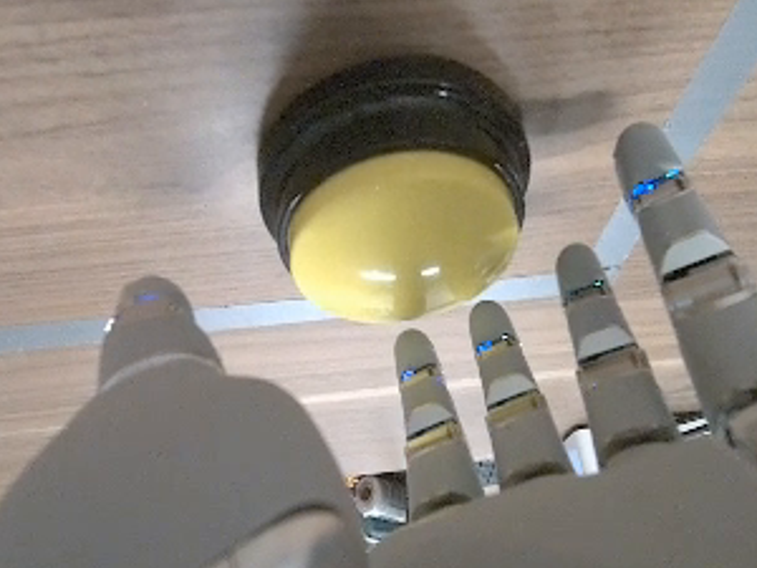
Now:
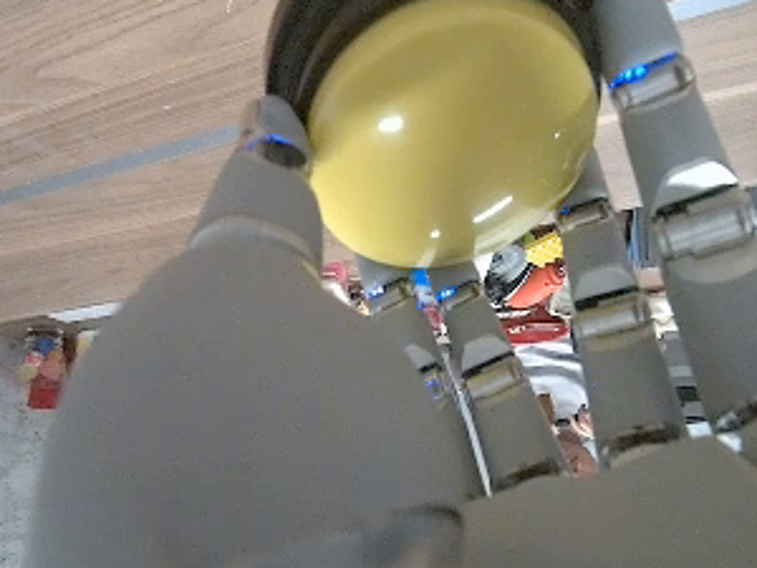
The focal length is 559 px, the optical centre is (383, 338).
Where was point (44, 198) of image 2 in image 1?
out of view
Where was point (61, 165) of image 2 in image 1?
out of view
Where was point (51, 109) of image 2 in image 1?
out of view
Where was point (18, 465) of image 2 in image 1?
out of view
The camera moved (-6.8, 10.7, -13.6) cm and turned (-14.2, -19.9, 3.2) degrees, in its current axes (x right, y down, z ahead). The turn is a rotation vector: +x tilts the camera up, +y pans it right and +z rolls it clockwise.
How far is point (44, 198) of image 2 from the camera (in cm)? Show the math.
Match in image 1: out of view, so can't triangulate
Depth: about 52.1 cm
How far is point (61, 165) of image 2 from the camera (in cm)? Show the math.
Match in image 1: out of view, so can't triangulate
Depth: about 47.6 cm
